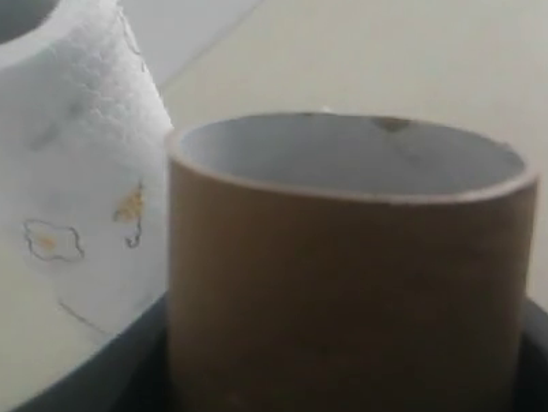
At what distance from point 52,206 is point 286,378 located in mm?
189

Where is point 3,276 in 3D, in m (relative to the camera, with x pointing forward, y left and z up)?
(0.499, 0.189, -0.049)

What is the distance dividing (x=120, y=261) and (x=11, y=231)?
0.136 ft

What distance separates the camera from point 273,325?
84mm

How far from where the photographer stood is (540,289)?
0.39 m

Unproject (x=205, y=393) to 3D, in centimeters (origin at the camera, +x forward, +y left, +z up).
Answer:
(9.3, 0.9, -2.5)

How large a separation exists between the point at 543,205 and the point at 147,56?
0.35 metres

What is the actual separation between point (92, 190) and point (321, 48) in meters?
0.39

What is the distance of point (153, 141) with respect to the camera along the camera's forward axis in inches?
10.60

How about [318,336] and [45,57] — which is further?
[45,57]

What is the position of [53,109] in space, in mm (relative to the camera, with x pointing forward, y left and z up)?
(231, 73, 32)

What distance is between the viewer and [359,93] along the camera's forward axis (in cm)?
55.0

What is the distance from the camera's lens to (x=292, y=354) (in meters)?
0.08

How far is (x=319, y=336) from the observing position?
0.272 ft

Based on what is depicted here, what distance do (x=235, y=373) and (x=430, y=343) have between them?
2.5cm

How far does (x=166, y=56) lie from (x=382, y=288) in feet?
1.80

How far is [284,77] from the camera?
58.9 centimetres

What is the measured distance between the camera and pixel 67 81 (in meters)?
0.23

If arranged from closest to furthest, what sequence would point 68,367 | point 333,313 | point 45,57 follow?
1. point 333,313
2. point 45,57
3. point 68,367

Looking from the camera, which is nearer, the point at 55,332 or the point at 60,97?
the point at 60,97

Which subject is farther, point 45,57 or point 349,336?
point 45,57

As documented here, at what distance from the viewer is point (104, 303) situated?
0.953 feet

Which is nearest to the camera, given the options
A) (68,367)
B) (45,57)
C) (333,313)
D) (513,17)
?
(333,313)
